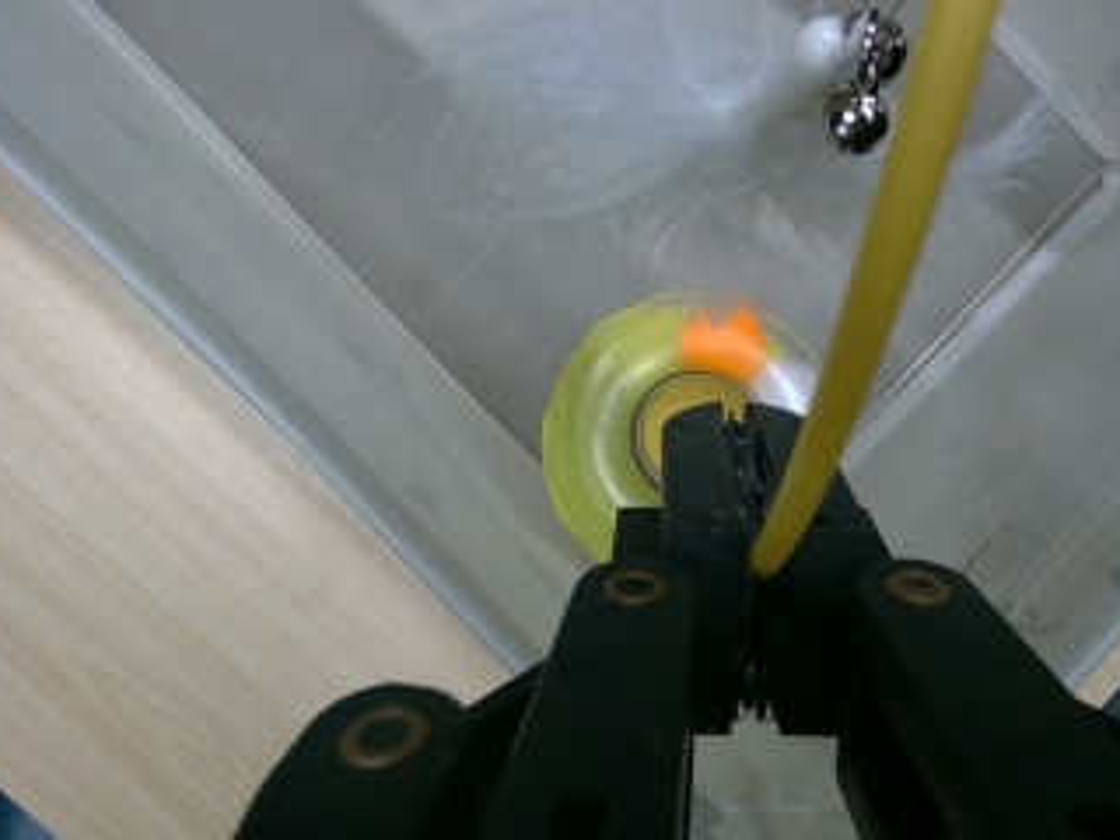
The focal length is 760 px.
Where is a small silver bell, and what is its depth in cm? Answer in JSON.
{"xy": [855, 113], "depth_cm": 31.4}
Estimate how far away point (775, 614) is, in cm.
8.2
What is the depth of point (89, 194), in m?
0.143
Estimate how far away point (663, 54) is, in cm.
31.9
